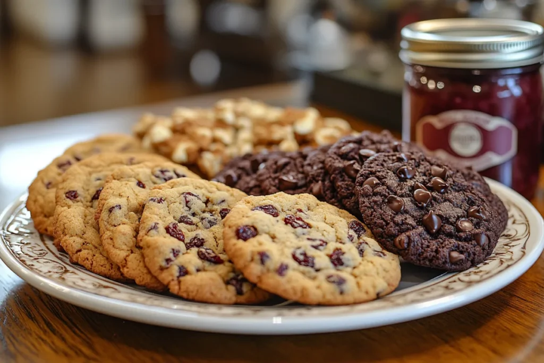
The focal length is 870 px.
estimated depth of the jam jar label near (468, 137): 0.48 m
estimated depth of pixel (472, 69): 0.48 m
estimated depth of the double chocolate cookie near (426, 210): 0.38 m
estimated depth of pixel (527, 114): 0.49 m
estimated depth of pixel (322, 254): 0.35 m
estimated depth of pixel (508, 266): 0.36 m
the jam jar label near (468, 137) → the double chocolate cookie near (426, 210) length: 0.12 m
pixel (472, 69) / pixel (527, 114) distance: 0.04 m
